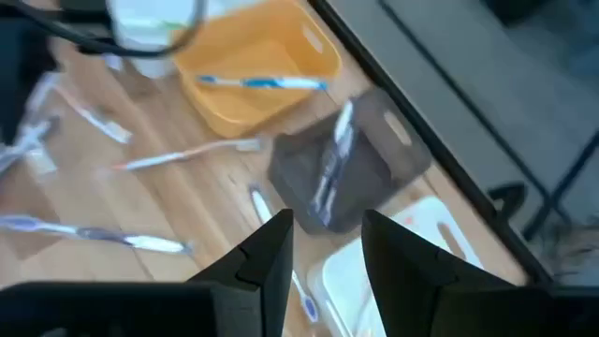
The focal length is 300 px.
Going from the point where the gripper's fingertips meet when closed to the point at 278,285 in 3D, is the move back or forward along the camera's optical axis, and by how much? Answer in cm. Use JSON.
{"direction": "back", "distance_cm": 3.6}

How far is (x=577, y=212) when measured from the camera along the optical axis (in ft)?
6.227

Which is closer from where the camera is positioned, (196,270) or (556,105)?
(196,270)

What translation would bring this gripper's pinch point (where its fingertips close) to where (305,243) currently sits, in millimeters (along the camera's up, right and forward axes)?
(-79, -3, 293)

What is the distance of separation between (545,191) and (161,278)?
2.275 meters

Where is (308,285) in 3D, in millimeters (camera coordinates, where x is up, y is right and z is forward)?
(-144, 10, 379)

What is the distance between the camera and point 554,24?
2.632 meters

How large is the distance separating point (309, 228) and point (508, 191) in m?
0.364

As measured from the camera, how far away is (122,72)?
0.405m

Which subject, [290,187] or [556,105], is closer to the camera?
[290,187]

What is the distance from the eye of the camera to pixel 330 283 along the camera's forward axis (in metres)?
0.317

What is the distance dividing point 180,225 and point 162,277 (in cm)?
6.1

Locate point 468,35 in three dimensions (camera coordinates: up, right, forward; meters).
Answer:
(0.992, 1.240, 2.221)

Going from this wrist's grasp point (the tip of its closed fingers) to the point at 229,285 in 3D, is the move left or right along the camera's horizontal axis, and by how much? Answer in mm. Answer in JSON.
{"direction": "left", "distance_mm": 24}

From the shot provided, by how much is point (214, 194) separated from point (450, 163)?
38.5cm

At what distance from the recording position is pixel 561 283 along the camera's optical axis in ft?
1.577

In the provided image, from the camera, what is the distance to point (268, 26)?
0.461 m

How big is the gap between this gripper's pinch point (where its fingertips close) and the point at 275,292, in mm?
43

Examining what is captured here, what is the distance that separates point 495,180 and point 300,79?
1.788 m

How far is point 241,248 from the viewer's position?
7.4 centimetres

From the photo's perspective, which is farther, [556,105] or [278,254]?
[556,105]

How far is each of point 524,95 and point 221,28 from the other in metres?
2.490

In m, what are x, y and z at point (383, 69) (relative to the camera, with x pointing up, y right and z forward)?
(0.176, 0.146, 0.533)

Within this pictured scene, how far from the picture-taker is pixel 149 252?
13.49 inches

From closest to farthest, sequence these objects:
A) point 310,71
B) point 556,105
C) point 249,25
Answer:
point 249,25, point 310,71, point 556,105

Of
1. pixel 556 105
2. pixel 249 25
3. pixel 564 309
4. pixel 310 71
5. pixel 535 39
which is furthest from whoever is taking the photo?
pixel 535 39

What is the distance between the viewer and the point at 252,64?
46.7cm
